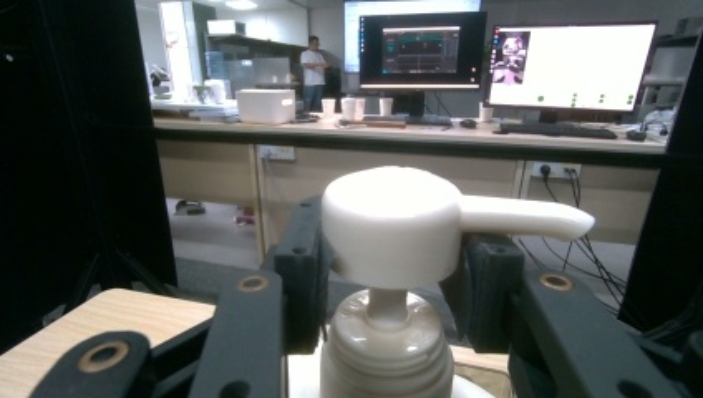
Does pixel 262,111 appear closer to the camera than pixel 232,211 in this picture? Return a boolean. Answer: True
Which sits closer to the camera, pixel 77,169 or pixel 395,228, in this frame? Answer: Pixel 395,228
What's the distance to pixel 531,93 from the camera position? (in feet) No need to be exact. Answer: Approximately 5 feet
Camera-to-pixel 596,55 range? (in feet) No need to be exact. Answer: Approximately 5 feet
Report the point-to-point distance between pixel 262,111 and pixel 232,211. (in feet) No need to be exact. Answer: Approximately 4 feet
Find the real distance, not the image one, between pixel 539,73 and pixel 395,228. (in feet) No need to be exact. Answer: Approximately 6 feet
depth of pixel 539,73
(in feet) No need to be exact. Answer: Approximately 5 feet
